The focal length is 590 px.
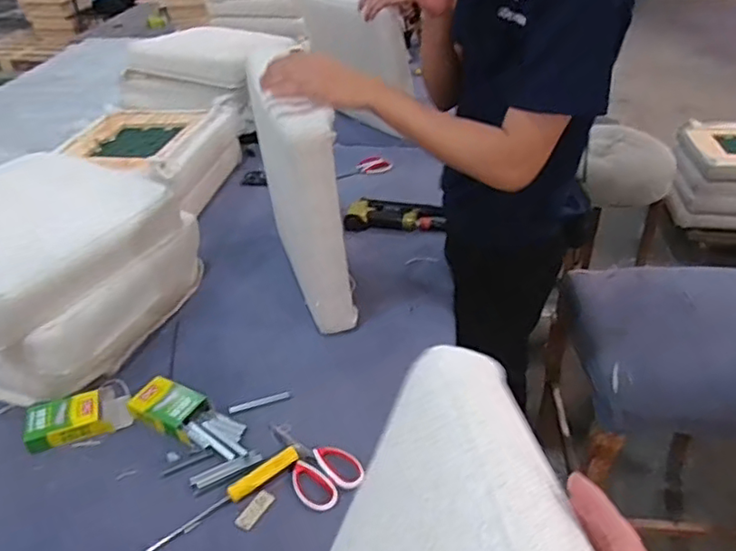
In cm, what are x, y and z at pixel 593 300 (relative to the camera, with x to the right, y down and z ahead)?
(49.9, 5.5, 130.9)

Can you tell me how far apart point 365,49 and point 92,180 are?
0.889 metres

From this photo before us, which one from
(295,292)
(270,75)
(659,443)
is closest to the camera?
(270,75)

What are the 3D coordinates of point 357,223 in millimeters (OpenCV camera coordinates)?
(-25, -126, 1432)

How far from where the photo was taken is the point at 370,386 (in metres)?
1.015

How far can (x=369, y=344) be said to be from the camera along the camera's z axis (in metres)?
1.105

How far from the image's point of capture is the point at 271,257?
51.31 inches

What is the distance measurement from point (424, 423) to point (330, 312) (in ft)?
1.969

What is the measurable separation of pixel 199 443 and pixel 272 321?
0.308m

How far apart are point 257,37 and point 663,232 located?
5.887ft

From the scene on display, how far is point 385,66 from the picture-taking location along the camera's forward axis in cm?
169.5

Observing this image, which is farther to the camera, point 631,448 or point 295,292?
point 631,448

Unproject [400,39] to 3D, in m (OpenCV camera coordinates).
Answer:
(0.091, -0.666, 1.668)

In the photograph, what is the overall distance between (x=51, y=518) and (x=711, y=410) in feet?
3.901

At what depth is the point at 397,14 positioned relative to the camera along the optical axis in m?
1.648

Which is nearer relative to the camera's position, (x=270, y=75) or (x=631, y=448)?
(x=270, y=75)

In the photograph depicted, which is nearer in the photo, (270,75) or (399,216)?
(270,75)

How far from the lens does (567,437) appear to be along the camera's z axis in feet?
4.780

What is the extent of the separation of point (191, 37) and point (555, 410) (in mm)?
1563

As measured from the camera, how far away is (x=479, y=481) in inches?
14.88

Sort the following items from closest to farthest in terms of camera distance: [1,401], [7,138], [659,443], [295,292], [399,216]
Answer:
[1,401], [295,292], [399,216], [659,443], [7,138]

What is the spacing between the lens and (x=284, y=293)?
1218mm

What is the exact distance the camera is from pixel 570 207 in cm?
109.1
